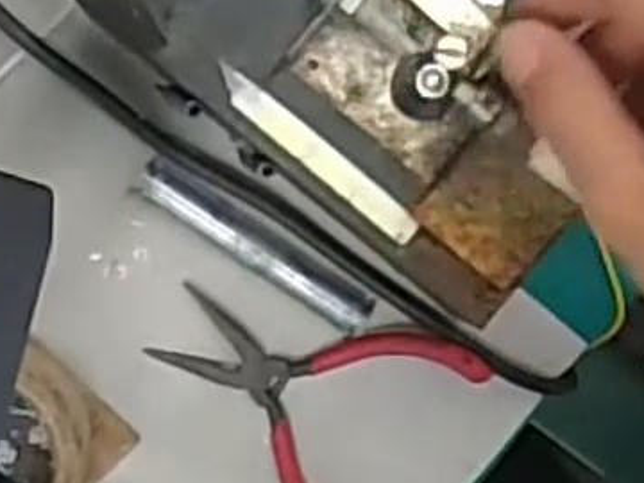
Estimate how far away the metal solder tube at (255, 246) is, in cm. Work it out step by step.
Endpoints: (144, 168), (369, 324)
Real size: about 10.5 cm
Size in the image = sqrt((369 - 144)^2 + (324 - 168)^2) = 274 px
Focal length: about 1270 px
Depth = focal length * real size / size in the image = 1270 * 10.5 / 274 = 48.7 cm
